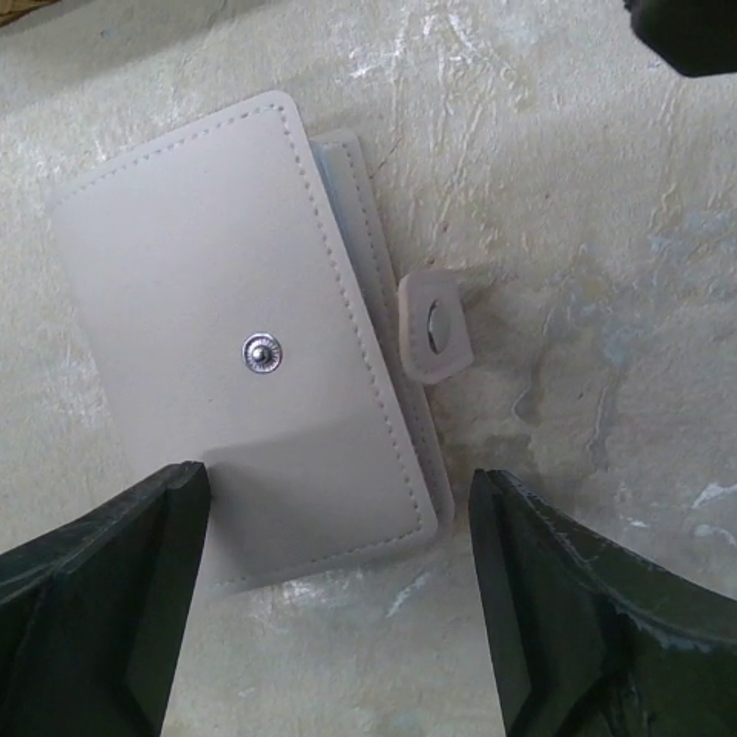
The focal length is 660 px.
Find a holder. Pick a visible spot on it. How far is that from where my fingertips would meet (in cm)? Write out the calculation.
Where the fingertips would meet: pixel (337, 481), depth ≈ 14.8 cm
Holder: pixel (241, 330), depth ≈ 14.8 cm
Ahead = object depth - fingertip depth = 14.8 - 14.8 = 0.0 cm
Right of the fingertips ≈ -2.1 cm
Down from the fingertips ≈ -3.4 cm
Straight-line distance = √(ahead² + right² + down²) = √(0.0² + (-2.1)² + (-3.4)²) = 4.0 cm
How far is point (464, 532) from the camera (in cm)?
17.4
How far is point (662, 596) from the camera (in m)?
0.077
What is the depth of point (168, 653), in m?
0.121
